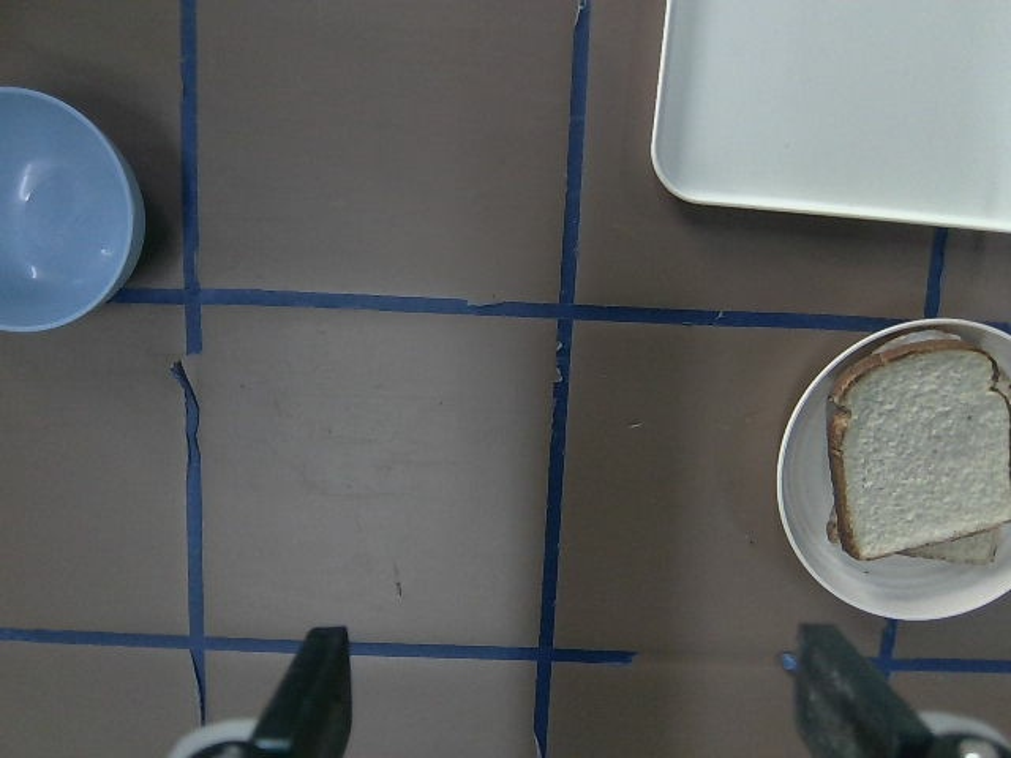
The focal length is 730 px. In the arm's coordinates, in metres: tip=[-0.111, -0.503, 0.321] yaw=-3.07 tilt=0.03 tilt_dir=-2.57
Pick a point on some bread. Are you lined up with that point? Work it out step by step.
Bread: at (921, 417)
Spot straight below the gripper: (519, 419)
Offset right in the picture: about 0.246 m
Offset up in the picture: about 0.003 m
Picture right, in the arm's axes = (cos(yaw), sin(yaw)) = (cos(-3.07), sin(-3.07)) = (-0.997, -0.072)
Picture up, in the arm's axes = (-sin(yaw), cos(yaw)) = (0.072, -0.997)
Move = offset right * picture right + offset up * picture up = 0.246 * (-0.997, -0.072) + 0.003 * (0.072, -0.997) = (-0.245, -0.021) m
Target = tip + move = (-0.111, -0.503) + (-0.245, -0.021) = (-0.356, -0.524) m
Length of the move = sqrt((-0.245)^2 + (-0.021)^2) = 0.246 m
Lined up (within 0.02 m)? 0.246 >= 0.02, so no
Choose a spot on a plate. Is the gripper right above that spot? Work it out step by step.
Plate: at (896, 585)
Spot straight below the gripper: (519, 419)
Offset right in the picture: about 0.257 m
Offset up in the picture: about -0.120 m
Picture right, in the arm's axes = (cos(yaw), sin(yaw)) = (cos(-3.07), sin(-3.07)) = (-0.997, -0.072)
Picture up, in the arm's axes = (-sin(yaw), cos(yaw)) = (0.072, -0.997)
Move = offset right * picture right + offset up * picture up = 0.257 * (-0.997, -0.072) + (-0.120) * (0.072, -0.997) = (-0.265, 0.101) m
Target = tip + move = (-0.111, -0.503) + (-0.265, 0.101) = (-0.376, -0.402) m
Length of the move = sqrt((-0.265)^2 + 0.101^2) = 0.284 m
Lined up (within 0.02 m)? 0.284 >= 0.02, so no
